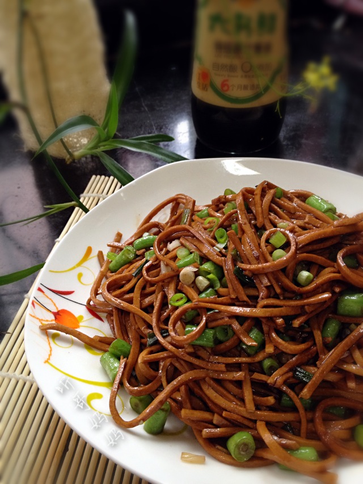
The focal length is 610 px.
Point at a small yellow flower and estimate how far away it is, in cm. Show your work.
Position in the image: (320, 75)
Edges: (306, 67), (336, 83)
Span in pixels = √((336 - 306)² + (83 - 67)²) = 34 px
True span ≈ 2.5 cm
Depth = focal length × true span / span in pixels = 610 × 2.5 / 34 = 44.9 cm
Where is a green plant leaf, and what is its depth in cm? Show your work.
Position in the image: (126, 57)
Edges: (119, 108), (131, 12)
Span in pixels = √((131 - 119)² + (108 - 12)²) = 97 px
True span ≈ 7.0 cm
Depth = focal length × true span / span in pixels = 610 × 7.0 / 97 = 44.0 cm
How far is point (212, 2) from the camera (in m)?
0.427
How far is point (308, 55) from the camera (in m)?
0.447
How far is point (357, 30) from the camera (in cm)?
40.3
